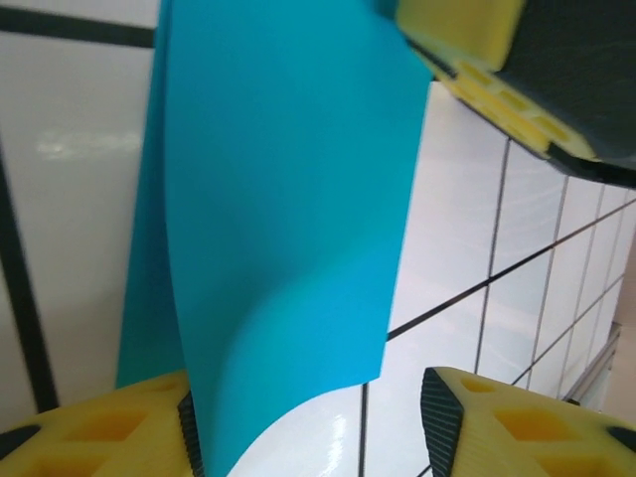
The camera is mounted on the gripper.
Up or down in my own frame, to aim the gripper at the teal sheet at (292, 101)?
up
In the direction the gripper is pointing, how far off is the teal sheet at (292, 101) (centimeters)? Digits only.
4.0
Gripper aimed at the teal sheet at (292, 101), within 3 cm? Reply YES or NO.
NO.
